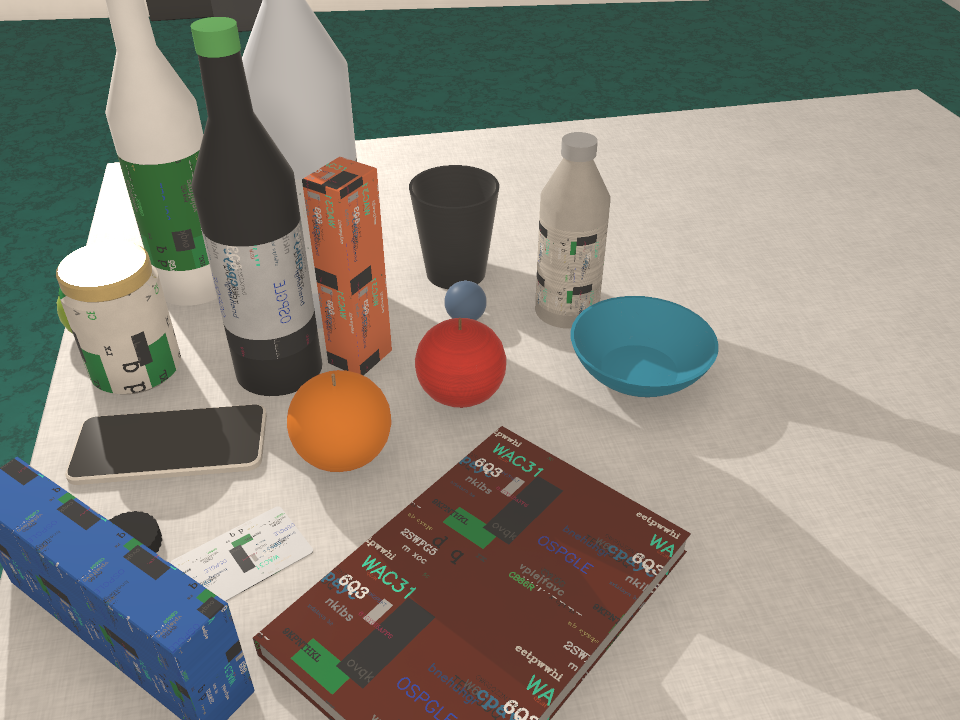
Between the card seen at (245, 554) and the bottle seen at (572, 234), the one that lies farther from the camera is the bottle.
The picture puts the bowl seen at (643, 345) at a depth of 31 inches.
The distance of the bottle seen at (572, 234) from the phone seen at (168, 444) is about 15 inches.
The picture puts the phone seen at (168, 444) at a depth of 27 inches.
